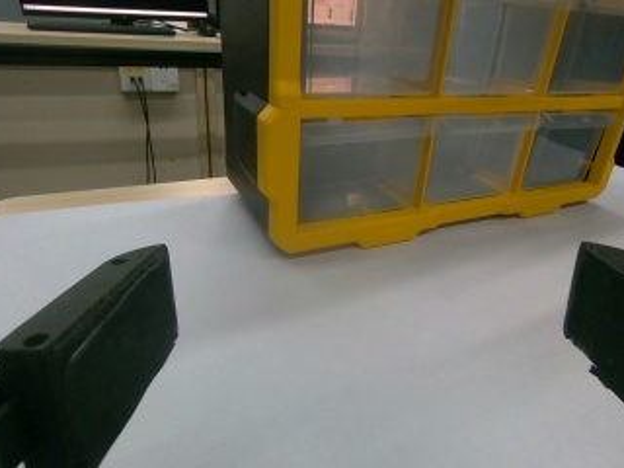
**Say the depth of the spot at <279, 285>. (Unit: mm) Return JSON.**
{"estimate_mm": 304}

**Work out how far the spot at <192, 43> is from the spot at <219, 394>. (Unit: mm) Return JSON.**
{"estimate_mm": 1240}

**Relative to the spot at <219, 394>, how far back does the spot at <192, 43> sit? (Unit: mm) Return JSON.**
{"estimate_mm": 1022}

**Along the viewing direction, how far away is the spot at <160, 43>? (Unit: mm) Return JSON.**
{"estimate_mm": 1205}

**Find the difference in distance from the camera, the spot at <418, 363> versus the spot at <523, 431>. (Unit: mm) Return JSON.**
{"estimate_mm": 39}

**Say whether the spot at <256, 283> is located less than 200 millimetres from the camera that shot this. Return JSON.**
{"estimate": false}

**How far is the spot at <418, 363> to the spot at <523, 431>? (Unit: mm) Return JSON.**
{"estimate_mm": 62}

